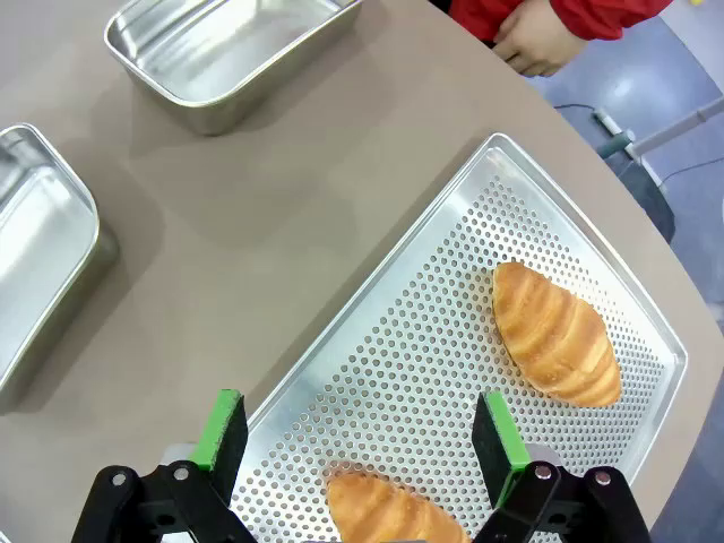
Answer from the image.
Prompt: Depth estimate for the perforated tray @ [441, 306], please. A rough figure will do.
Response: around 11 inches

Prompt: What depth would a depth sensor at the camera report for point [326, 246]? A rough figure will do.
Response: around 11 inches

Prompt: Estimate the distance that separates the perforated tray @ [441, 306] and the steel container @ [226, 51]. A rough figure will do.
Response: around 10 inches

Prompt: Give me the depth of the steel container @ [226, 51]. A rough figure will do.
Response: around 11 inches

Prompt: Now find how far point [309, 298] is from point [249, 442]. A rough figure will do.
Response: around 4 inches

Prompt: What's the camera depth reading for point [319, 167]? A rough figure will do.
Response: around 11 inches

